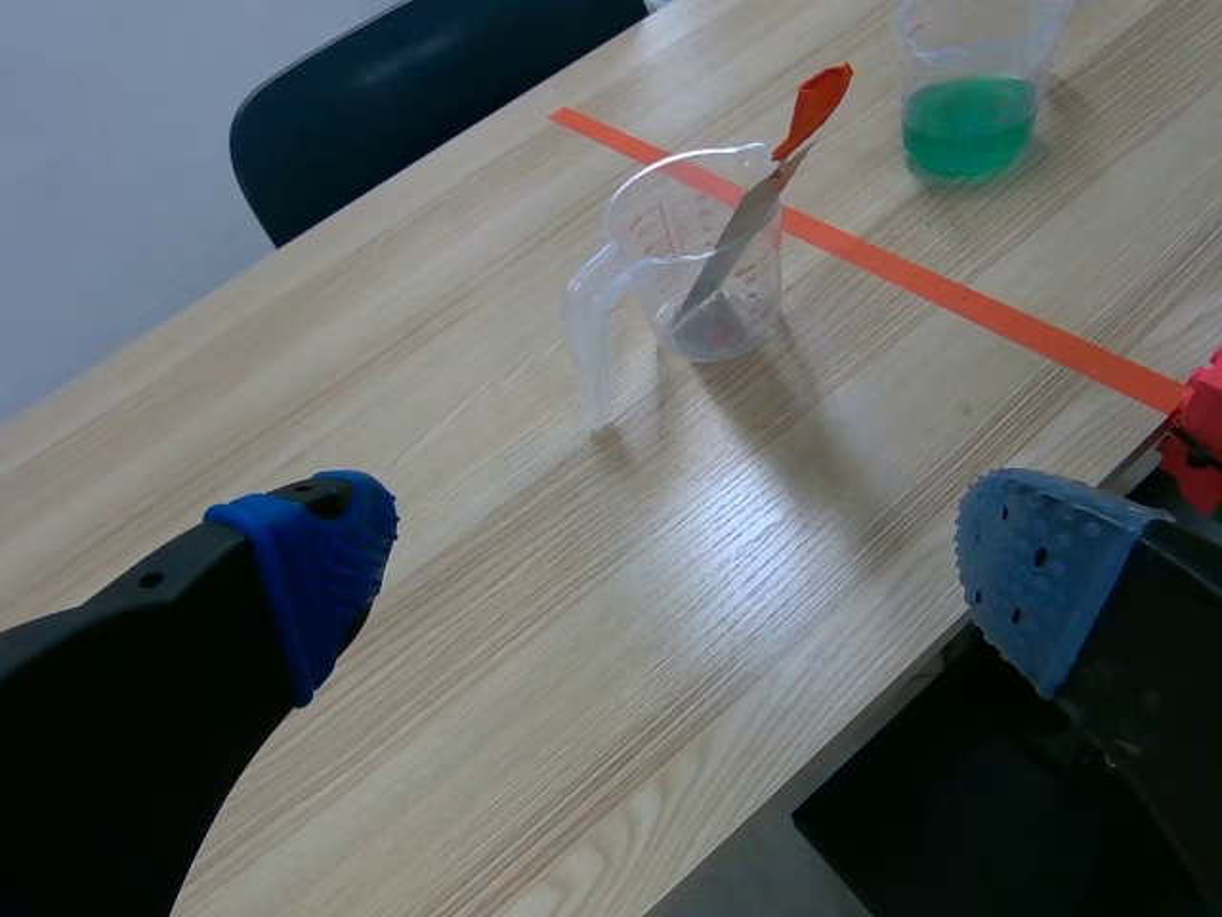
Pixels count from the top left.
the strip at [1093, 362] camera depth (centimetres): 35.9
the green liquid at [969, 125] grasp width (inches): 2.8
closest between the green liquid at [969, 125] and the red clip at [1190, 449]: red clip
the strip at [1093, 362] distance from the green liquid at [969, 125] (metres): 0.171
